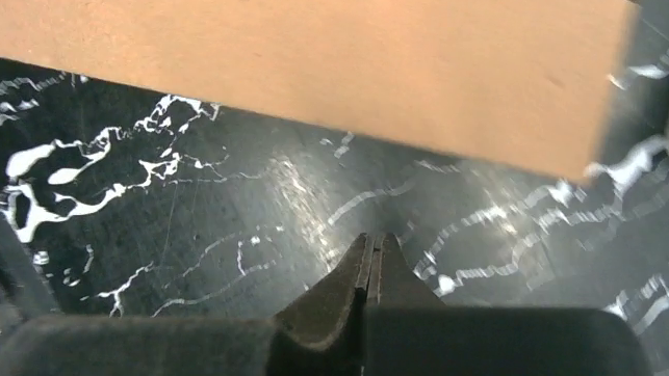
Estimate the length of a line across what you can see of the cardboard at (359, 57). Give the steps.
Actual size ~ 20.1 cm
Edge pixels: (1, 57), (618, 57)
Apparent size = 618 - 1 = 617 px
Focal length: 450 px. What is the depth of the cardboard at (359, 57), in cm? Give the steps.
Distance from the camera = focal length * actual size / apparent size = 450 * 20.1 / 617 = 14.7 cm
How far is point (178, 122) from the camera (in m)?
0.21
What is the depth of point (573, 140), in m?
0.15
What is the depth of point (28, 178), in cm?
21.4
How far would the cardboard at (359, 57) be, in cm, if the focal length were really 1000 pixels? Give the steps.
Distance from the camera = focal length * actual size / apparent size = 1000 * 20.1 / 617 = 32.6 cm
